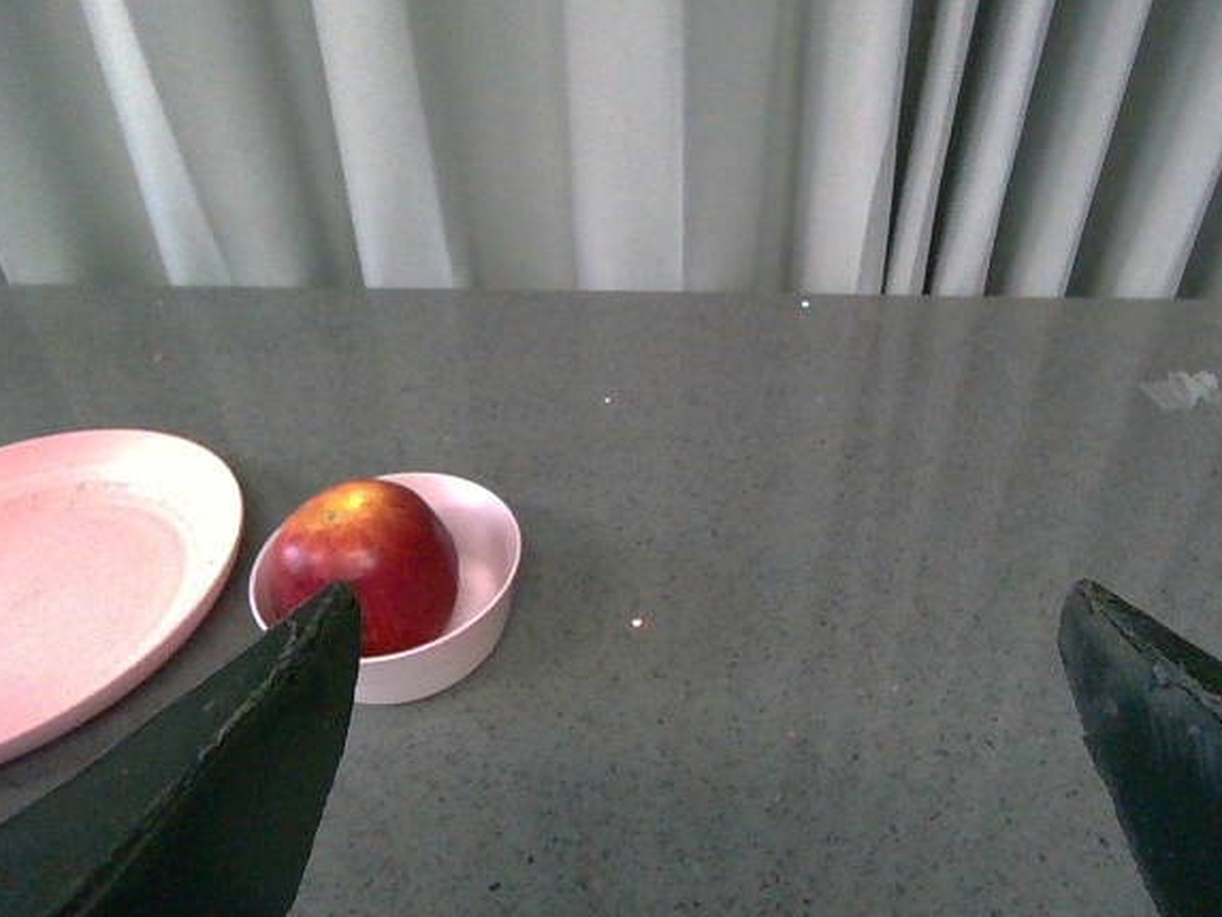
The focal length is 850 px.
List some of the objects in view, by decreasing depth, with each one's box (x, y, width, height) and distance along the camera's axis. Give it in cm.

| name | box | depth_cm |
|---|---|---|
| pink bowl | [250, 473, 270, 231] | 41.6 |
| red apple | [258, 478, 201, 179] | 34.5 |

